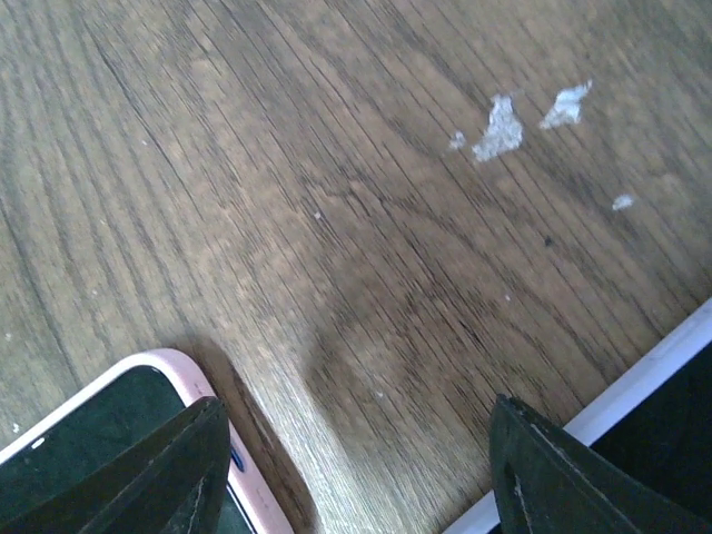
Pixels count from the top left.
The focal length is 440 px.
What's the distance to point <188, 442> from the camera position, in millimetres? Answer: 76 millimetres, roughly.
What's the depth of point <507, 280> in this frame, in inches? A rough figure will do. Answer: 4 inches, roughly.
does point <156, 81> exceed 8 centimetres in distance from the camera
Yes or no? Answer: Yes
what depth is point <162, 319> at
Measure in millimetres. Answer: Approximately 129 millimetres.
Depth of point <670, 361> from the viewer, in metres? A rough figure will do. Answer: About 0.09 metres from the camera.
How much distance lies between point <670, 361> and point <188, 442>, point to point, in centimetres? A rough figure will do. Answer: My estimate is 10 centimetres.
